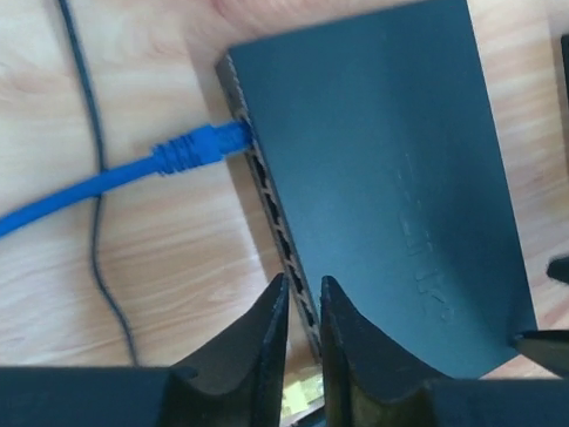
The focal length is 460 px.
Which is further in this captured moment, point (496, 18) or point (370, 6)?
point (496, 18)

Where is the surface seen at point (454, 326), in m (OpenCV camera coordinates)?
(0.071, 0.047, 0.186)

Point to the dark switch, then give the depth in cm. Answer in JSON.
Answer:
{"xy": [393, 175], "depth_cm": 17.3}

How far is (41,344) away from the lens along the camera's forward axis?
16.1cm

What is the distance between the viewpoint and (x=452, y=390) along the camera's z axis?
32 millimetres

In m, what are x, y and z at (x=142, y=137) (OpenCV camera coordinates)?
(-0.051, -0.027, 0.167)

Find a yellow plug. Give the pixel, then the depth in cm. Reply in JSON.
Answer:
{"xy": [302, 392], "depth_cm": 17.6}

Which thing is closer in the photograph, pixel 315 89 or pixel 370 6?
pixel 315 89

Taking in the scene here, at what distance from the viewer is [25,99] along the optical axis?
0.508 ft

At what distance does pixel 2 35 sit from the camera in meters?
0.15

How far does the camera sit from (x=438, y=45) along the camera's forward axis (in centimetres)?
17.5

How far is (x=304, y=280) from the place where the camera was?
0.546ft

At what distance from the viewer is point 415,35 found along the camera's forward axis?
0.561ft

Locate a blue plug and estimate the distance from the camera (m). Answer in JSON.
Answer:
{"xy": [200, 148], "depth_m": 0.158}

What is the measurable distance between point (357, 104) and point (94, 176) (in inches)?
3.70

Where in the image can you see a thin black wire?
(96,139)

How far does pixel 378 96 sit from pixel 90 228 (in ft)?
0.37

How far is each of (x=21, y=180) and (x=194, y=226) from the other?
0.194 ft

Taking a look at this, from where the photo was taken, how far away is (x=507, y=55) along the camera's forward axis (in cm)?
21.7

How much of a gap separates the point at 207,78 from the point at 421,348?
0.14m
